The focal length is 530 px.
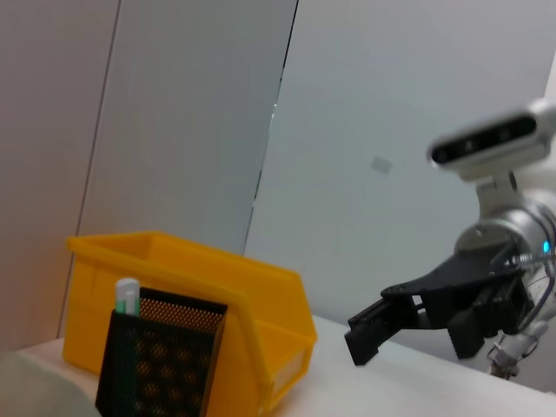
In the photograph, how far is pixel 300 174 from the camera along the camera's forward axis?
2.914 feet

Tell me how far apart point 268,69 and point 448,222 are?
1.219ft

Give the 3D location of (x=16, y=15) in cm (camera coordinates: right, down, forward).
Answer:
(-20.3, -15.6, 42.5)

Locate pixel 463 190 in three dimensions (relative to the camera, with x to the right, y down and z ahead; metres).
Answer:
(0.288, -0.031, 0.802)

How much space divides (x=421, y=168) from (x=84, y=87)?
51.9cm

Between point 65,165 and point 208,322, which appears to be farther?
point 65,165

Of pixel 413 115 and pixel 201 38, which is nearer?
pixel 201 38

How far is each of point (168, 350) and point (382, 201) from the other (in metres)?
0.558

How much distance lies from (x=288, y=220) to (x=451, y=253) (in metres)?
0.263

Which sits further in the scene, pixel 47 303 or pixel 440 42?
pixel 440 42

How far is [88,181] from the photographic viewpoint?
541 mm

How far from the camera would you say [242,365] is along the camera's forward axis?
42.7cm

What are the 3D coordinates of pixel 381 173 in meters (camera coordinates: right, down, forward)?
(0.174, -0.060, 0.842)

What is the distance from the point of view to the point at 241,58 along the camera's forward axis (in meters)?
0.771

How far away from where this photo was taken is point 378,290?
2.778ft

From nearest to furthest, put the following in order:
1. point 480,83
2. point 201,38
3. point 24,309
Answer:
point 24,309, point 201,38, point 480,83

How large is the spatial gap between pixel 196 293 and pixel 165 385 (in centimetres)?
9.5

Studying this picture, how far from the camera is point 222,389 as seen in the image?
0.436 meters

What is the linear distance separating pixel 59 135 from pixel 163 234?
0.160 metres

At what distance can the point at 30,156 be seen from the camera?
47.0cm

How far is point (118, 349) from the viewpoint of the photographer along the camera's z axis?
353 mm

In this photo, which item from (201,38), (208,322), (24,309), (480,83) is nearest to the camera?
(208,322)

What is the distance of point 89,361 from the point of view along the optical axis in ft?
1.613
